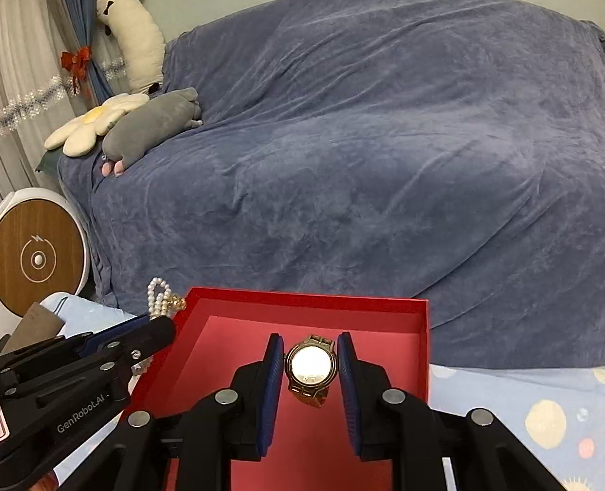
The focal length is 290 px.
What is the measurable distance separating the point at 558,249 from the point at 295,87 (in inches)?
35.68

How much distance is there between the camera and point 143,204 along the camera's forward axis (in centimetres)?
81.4

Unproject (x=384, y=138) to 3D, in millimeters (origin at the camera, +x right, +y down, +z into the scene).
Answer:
(183, -243, 614)

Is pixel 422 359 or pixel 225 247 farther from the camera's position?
pixel 225 247

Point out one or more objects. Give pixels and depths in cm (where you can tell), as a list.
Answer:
- pearls (160, 295)
- gold watch (311, 368): 11.1 cm
- brown flat case (35, 327)

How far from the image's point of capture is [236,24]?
3.303 feet

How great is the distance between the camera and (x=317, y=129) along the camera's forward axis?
730mm

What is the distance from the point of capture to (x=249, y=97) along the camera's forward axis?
0.983 metres

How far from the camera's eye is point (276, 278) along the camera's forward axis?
2.537 ft

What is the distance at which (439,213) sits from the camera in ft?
1.804

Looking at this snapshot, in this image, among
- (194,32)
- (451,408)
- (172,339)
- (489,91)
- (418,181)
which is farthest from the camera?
(194,32)

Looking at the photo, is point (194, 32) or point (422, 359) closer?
point (422, 359)

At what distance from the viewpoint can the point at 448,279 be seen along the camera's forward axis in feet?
1.944

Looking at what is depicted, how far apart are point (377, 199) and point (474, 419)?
559mm

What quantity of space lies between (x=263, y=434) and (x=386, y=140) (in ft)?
2.113

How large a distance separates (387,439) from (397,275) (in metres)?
0.601

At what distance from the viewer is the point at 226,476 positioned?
0.049m

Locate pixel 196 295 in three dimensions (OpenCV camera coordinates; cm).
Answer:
(-11.7, 5.4, 30.5)
